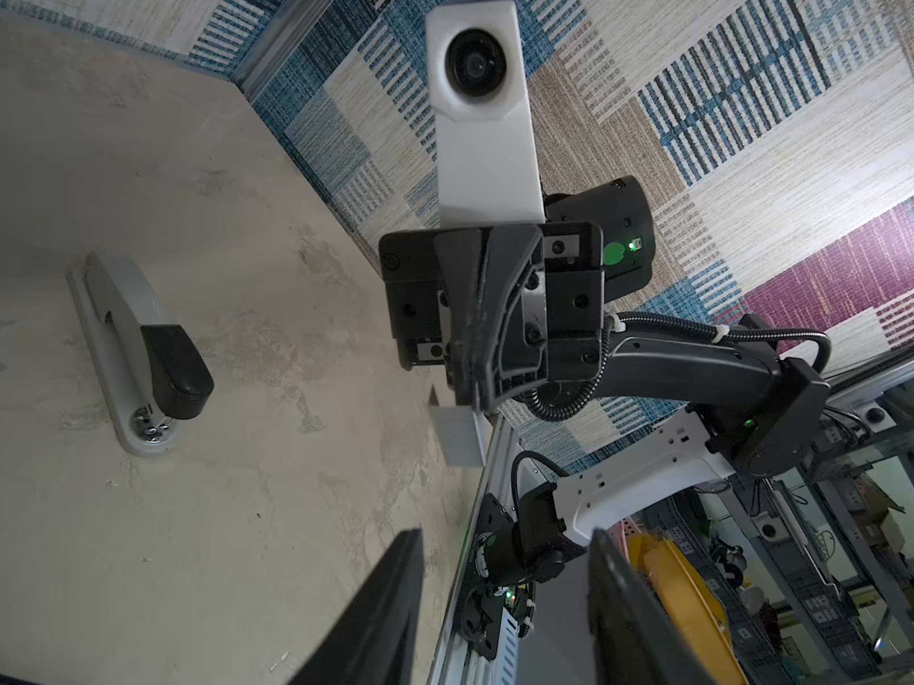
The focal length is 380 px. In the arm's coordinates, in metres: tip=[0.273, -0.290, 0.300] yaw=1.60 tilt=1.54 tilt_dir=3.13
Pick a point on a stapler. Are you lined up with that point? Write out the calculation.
Stapler: pixel (136, 331)
Going straight down, the gripper lands: below the picture
Gap right in the picture ≈ -0.131 m
Gap up in the picture ≈ 0.186 m
Picture right, in the arm's axes = (cos(yaw), sin(yaw)) = (cos(1.60), sin(1.60)) = (-0.029, 1.000)
Picture up, in the arm's axes = (-sin(yaw), cos(yaw)) = (-1.000, -0.029)
Move = gap right × picture right + gap up × picture up = -0.131 × (-0.029, 1.000) + 0.186 × (-1.000, -0.029) = (-0.182, -0.136) m
Goal = tip + move = (0.273, -0.290) + (-0.182, -0.136) = (0.091, -0.426) m
Length of the move = √((-0.182)² + (-0.136)²) = 0.227 m
Lined up (within 0.02 m)? 0.227 ≥ 0.02, so no
